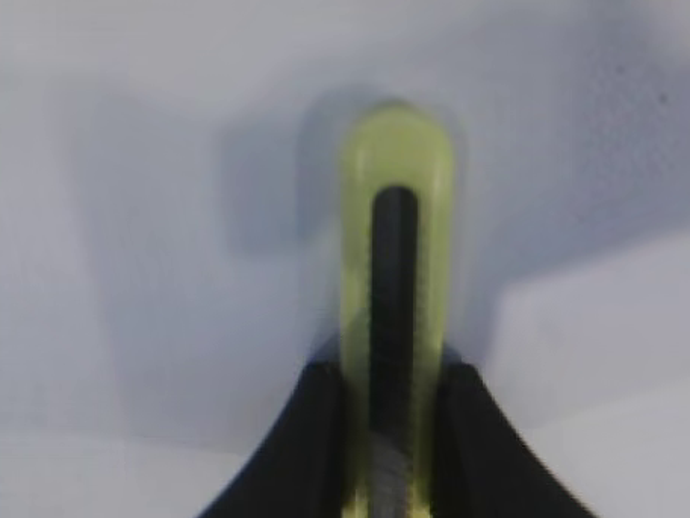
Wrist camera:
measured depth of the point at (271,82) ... 3.8 in
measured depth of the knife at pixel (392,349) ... 4.2 in
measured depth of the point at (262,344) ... 4.5 in
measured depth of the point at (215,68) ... 3.8 in
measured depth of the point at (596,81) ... 3.8 in
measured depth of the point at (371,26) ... 3.7 in
